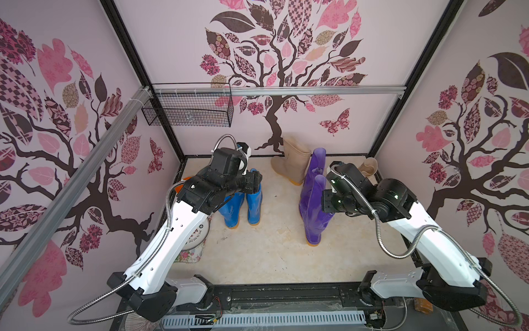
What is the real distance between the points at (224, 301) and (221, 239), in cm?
24.3
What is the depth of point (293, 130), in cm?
115.7
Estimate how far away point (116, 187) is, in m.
0.74
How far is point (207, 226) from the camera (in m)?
0.91
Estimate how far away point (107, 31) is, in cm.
70.9
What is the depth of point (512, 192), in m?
0.56
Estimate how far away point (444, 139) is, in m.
0.77
